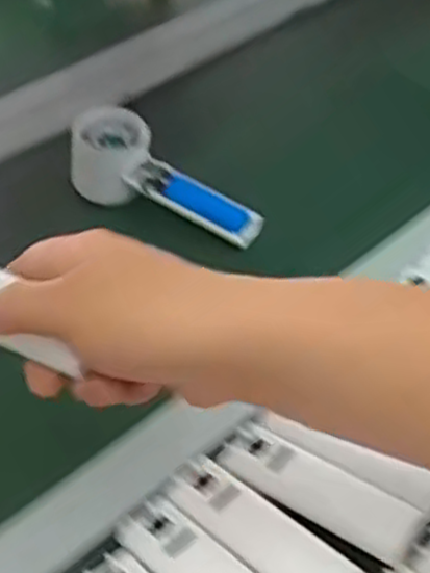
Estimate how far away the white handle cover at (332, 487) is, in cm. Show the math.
Opposite edges: (232, 440), (408, 541)
Real size ≈ 10.5 cm
Size in the image = √((408 - 232)² + (541 - 440)²) = 203 px
Focal length ≈ 830 px
Distance from the camera = focal length · real size / size in the image = 830 · 10.5 / 203 = 42.9 cm
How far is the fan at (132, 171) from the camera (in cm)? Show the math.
Opposite edges: (79, 115), (243, 249)
Real size ≈ 16.5 cm
Size in the image = √((243 - 79)² + (249 - 115)²) = 212 px
Distance from the camera = focal length · real size / size in the image = 830 · 16.5 / 212 = 64.6 cm
